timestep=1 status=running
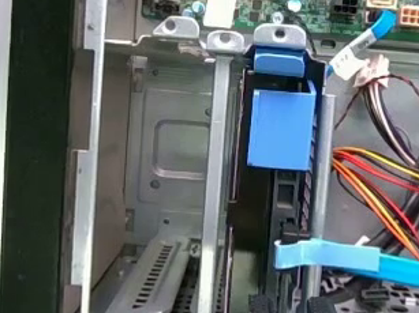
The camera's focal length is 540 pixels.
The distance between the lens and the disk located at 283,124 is 178 millimetres.
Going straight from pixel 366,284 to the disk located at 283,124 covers 135 millimetres.
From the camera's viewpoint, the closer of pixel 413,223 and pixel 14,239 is pixel 14,239.
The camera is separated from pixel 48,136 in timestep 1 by 168 millimetres.
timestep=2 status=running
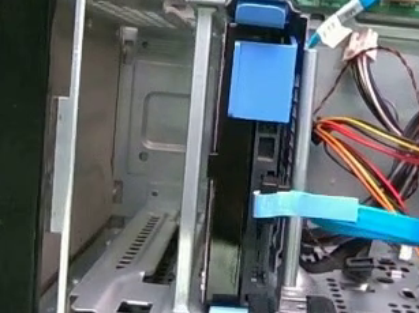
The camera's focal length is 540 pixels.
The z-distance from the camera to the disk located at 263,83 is 179 millimetres.
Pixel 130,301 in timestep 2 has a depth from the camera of 212 millimetres.
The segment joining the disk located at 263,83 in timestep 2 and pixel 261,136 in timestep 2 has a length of 19 millimetres.
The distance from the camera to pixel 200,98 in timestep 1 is 333 millimetres.
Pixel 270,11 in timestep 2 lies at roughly 169 millimetres from the camera.
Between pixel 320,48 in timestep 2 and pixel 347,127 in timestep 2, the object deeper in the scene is pixel 320,48 in timestep 2.
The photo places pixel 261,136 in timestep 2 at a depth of 187 millimetres.
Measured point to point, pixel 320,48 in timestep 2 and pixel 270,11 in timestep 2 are 161 millimetres apart.
